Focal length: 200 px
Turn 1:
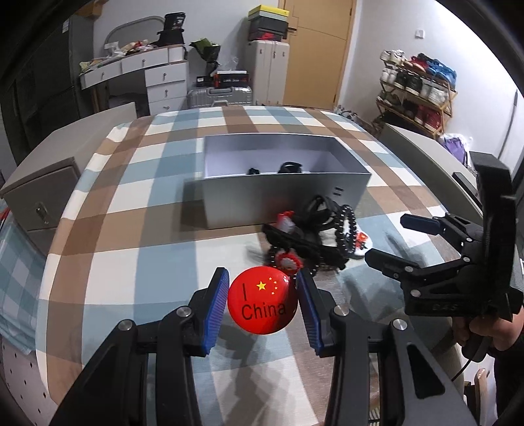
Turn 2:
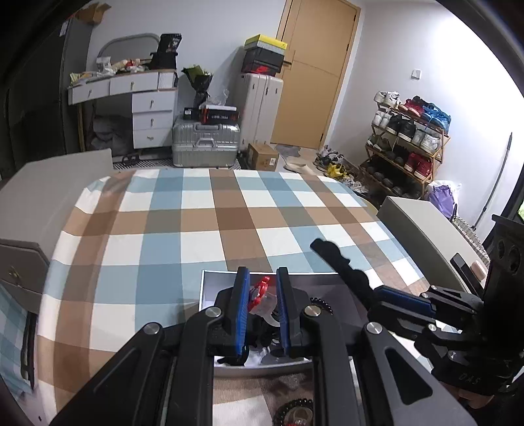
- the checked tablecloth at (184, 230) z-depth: 31 centimeters
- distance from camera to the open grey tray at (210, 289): 21 centimeters
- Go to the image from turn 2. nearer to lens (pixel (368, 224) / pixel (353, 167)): Pixel (368, 224)
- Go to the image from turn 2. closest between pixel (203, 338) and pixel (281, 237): Pixel (203, 338)
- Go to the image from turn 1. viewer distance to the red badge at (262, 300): 11 centimeters
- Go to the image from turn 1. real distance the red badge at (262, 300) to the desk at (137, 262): 14 centimeters
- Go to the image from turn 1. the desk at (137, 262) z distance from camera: 17 centimeters
